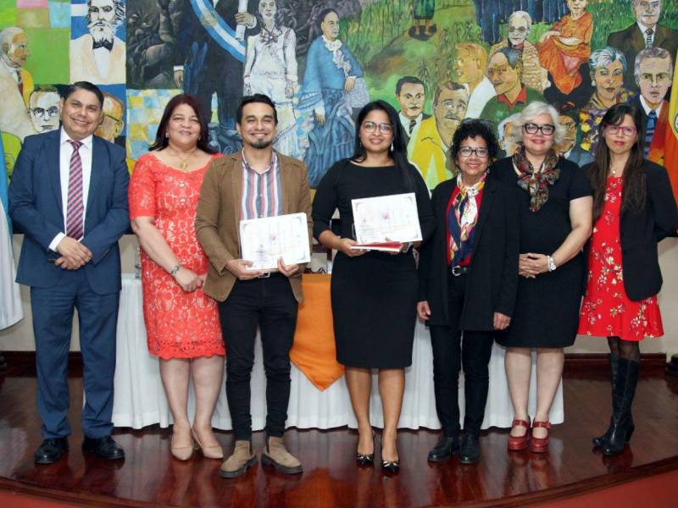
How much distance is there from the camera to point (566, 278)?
3379 mm

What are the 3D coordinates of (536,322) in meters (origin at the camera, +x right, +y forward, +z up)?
(0.94, 3.39, -0.32)

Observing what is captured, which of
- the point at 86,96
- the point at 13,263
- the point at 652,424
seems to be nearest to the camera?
the point at 86,96

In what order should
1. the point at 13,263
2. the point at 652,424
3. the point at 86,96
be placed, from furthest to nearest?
the point at 13,263
the point at 652,424
the point at 86,96

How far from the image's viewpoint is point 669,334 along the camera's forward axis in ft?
18.3

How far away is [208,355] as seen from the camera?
3344mm

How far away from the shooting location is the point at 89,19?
5.04 metres

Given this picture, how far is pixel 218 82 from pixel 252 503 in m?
3.08

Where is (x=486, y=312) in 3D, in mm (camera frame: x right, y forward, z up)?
(664, 3209, -265)

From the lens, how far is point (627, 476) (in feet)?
10.7

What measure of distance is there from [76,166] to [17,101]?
7.51ft

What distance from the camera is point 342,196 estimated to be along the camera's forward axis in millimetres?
3256

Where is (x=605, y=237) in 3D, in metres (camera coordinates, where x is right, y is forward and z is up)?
(1.27, 3.39, 0.08)

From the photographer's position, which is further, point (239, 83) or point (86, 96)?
point (239, 83)

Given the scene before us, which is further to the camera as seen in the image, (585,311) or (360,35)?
(360,35)

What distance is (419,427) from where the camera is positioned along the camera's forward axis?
396 centimetres

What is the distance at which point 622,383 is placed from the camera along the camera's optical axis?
3492mm

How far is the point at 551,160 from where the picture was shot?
3340 mm

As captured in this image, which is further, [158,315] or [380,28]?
[380,28]

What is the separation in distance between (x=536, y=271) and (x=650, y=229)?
594 mm

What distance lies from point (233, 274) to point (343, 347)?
62 cm

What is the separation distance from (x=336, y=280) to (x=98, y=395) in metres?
1.27

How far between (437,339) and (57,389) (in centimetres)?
180
